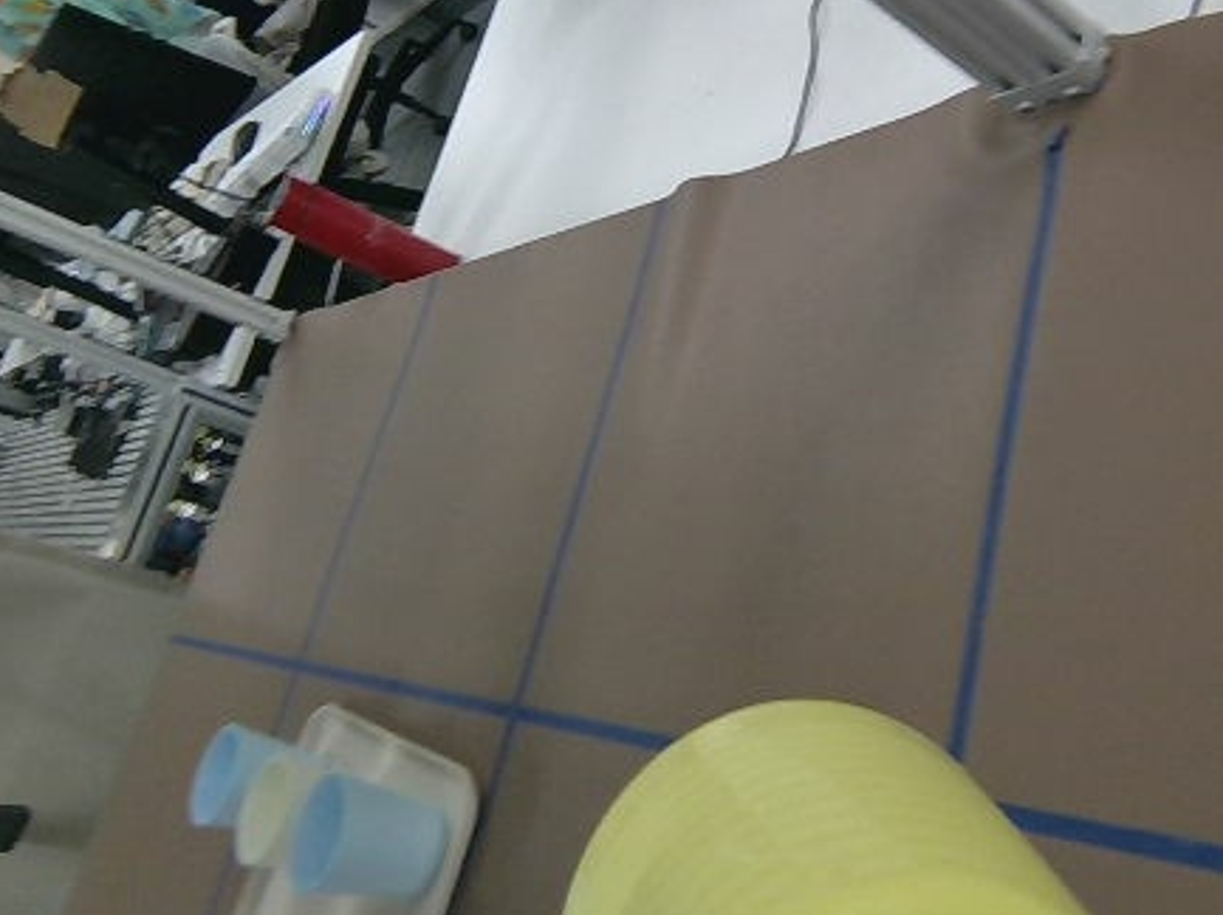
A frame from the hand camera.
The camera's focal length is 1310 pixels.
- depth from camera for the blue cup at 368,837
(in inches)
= 33.3
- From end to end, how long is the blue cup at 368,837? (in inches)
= 4.0
